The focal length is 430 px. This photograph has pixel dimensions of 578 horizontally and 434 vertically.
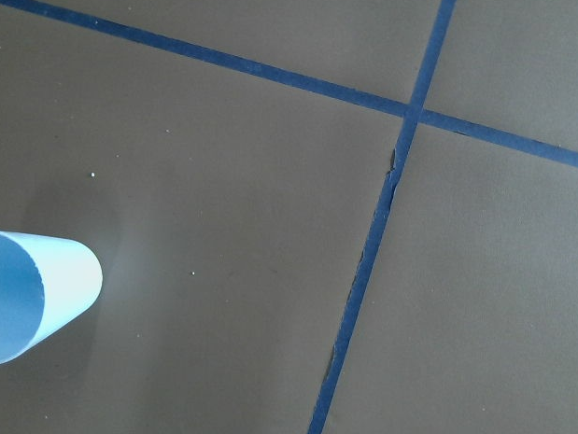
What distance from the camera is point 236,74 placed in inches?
12.37

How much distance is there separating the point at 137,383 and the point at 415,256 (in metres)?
0.225

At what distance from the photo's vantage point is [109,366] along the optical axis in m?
0.324

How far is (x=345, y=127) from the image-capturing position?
309 mm

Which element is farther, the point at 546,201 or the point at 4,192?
the point at 4,192

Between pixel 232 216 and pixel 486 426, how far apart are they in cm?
23.5

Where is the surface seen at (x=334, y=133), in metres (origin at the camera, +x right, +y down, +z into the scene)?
(0.033, -0.060, 0.310)

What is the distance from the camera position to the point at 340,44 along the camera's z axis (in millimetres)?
308

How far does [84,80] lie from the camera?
32.2 centimetres

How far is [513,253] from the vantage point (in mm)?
301

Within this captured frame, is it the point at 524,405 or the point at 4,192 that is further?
the point at 4,192

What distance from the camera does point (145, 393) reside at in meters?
0.322

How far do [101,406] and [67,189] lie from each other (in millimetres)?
165

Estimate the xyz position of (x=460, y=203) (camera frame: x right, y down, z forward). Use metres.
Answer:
(0.121, -0.009, 0.304)

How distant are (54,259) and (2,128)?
13.7 centimetres

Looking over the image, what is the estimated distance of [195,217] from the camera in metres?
0.318

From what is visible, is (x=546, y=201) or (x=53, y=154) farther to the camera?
(x=53, y=154)

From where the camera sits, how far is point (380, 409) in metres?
0.309

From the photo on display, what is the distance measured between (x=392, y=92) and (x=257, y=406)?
0.247 metres

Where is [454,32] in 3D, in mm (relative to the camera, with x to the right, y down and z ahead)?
(116, -130, 302)

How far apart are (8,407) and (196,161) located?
0.776 ft
